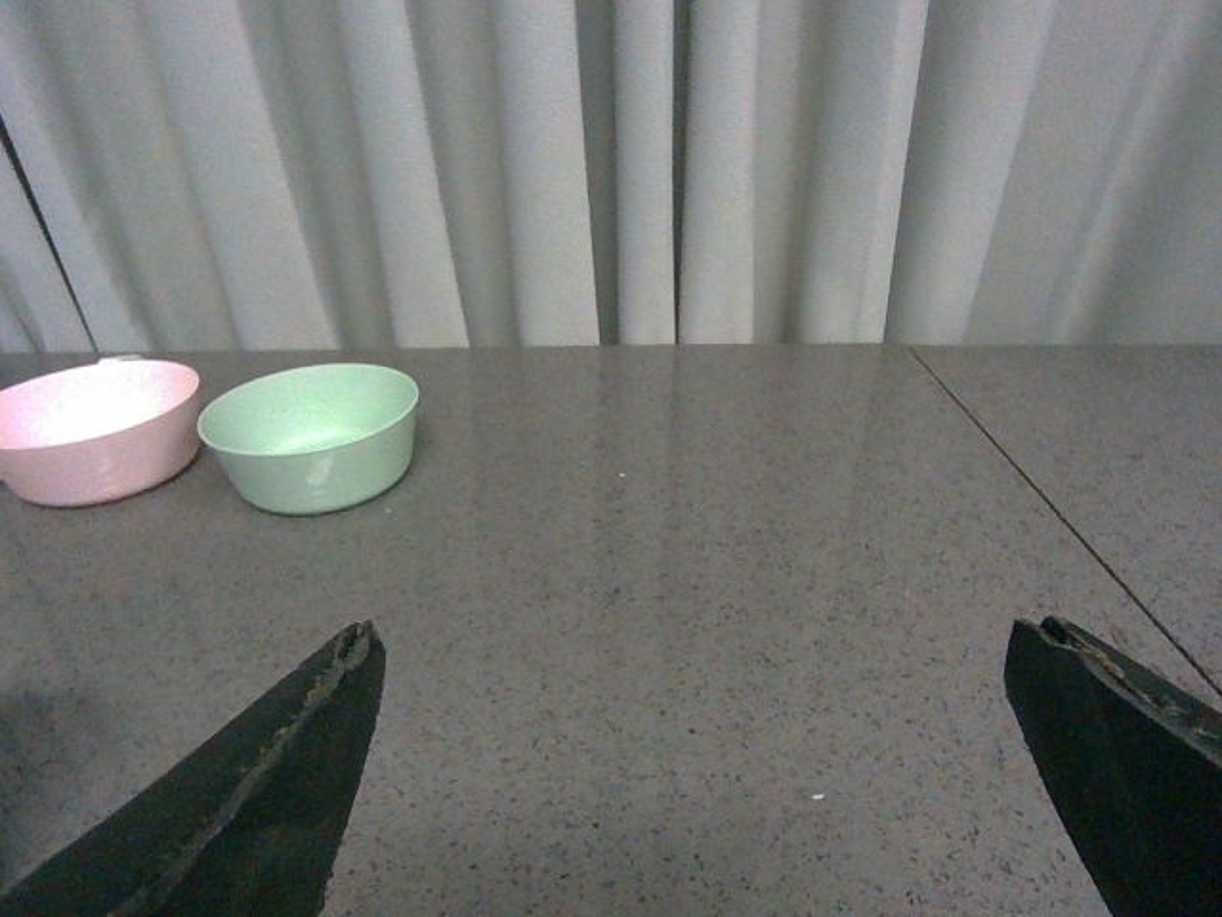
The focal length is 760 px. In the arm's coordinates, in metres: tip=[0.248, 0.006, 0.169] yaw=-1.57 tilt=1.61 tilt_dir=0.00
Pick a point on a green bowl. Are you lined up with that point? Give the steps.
Green bowl: at (350, 444)
Spot straight below the gripper: below the image
Error right in the image ≈ -0.146 m
Error up in the image ≈ 0.274 m
Image right, in the arm's axes = (cos(yaw), sin(yaw)) = (cos(-1.57), sin(-1.57)) = (0.001, -1.000)
Image up, in the arm's axes = (-sin(yaw), cos(yaw)) = (1.000, 0.001)
Move = error right × image right + error up × image up = -0.146 × (0.001, -1.000) + 0.274 × (1.000, 0.001) = (0.274, 0.146) m
New position = tip + move = (0.248, 0.006) + (0.274, 0.146) = (0.522, 0.152) m
Length of the move = √(0.274² + 0.146²) = 0.310 m
Lined up (within 0.02 m)? 0.310 ≥ 0.02, so no
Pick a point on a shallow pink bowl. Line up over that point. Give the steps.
Shallow pink bowl: at (100, 449)
Spot straight below the gripper: below the image
Error right in the image ≈ -0.286 m
Error up in the image ≈ 0.283 m
Image right, in the arm's axes = (cos(yaw), sin(yaw)) = (cos(-1.57), sin(-1.57)) = (0.001, -1.000)
Image up, in the arm's axes = (-sin(yaw), cos(yaw)) = (1.000, 0.001)
Move = error right × image right + error up × image up = -0.286 × (0.001, -1.000) + 0.283 × (1.000, 0.001) = (0.283, 0.286) m
New position = tip + move = (0.248, 0.006) + (0.283, 0.286) = (0.531, 0.292) m
Length of the move = √(0.283² + 0.286²) = 0.402 m
Already lined up (within 0.02 m)? 0.402 ≥ 0.02, so no
